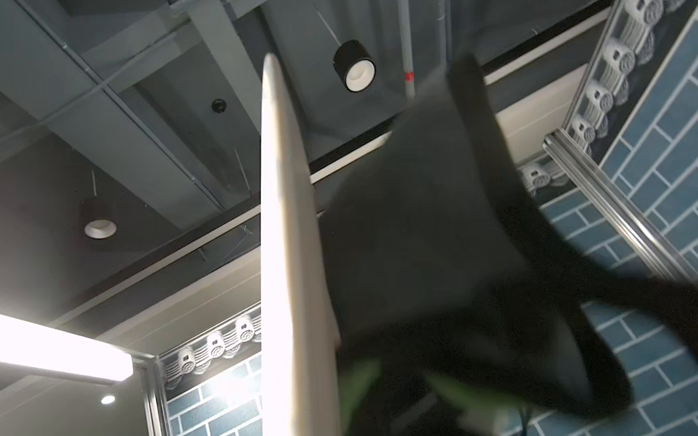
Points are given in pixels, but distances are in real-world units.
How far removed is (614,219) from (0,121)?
230.4cm

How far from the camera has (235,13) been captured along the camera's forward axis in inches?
67.33

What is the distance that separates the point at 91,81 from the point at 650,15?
1868mm

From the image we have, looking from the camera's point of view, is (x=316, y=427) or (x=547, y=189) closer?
(x=316, y=427)

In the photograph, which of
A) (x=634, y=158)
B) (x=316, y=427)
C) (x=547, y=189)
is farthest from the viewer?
(x=547, y=189)

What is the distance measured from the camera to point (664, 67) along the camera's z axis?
571 millimetres

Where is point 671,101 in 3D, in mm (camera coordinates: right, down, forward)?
(451, -150, 582)

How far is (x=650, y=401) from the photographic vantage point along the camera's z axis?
0.594m

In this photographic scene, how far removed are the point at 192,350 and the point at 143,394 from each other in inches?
5.23

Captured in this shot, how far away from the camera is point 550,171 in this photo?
0.779 m

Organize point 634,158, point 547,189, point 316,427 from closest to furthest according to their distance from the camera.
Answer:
point 316,427
point 634,158
point 547,189

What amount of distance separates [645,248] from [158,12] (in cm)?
179.4

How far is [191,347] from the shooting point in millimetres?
788

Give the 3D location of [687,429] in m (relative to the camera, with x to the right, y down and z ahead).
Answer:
(0.509, 0.300, 0.572)

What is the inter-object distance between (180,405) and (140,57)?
1.488m

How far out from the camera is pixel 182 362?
2.548ft

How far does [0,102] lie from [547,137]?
6.954ft

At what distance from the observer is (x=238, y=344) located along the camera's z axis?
767mm

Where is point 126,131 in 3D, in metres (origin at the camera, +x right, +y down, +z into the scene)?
(-1.118, -0.401, 1.809)

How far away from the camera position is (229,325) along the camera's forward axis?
79.0 centimetres

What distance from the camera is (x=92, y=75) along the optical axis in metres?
1.575
